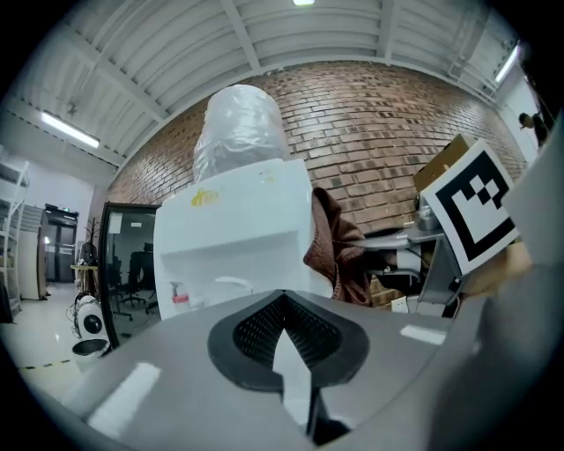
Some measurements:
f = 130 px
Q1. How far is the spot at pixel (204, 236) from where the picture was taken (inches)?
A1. 6.4 inches.

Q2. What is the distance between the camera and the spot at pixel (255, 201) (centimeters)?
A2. 15.8 centimeters.

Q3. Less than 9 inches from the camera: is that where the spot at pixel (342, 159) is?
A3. No.

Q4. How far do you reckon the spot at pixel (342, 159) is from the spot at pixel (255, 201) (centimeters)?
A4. 60.5 centimeters.

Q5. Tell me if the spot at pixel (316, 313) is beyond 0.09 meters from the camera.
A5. No.

